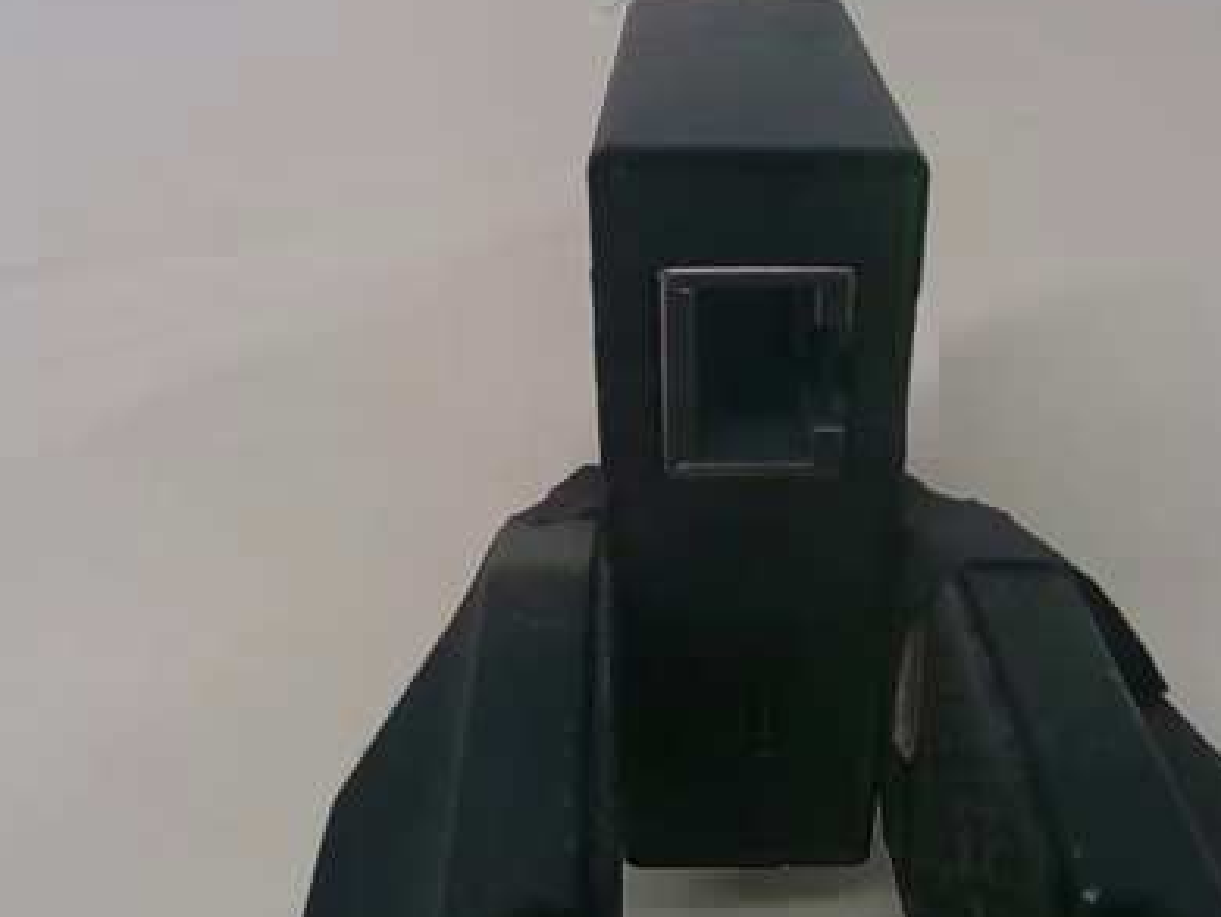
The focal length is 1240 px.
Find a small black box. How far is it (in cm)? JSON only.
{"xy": [759, 179], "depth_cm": 7.5}
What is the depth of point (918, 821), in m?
0.079
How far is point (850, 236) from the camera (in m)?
0.075
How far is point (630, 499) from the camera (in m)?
0.082
